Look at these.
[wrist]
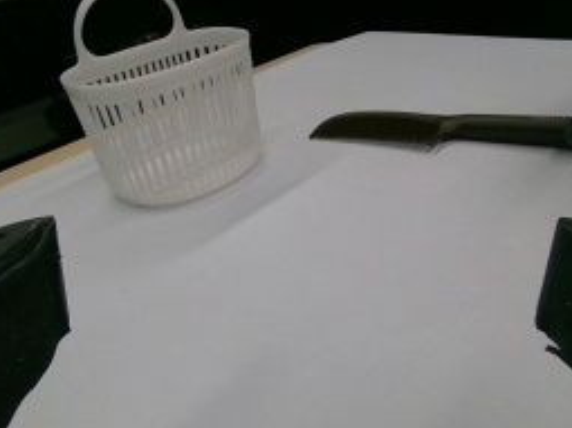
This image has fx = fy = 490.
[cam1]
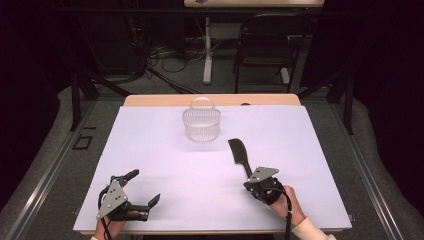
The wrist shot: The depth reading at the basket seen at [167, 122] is 319 millimetres.
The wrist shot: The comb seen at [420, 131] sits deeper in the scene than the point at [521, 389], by 199 millimetres.
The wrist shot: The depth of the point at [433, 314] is 231 millimetres.
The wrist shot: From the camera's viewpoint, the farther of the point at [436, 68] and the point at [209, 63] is the point at [436, 68].
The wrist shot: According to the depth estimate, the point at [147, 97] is 309 millimetres from the camera.
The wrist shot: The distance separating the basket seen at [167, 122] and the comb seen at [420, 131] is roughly 197 millimetres.
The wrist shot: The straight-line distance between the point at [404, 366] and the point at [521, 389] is 45 millimetres.
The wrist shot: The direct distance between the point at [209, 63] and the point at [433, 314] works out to 204 millimetres.
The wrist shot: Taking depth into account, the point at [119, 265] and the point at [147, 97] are 107 millimetres apart.
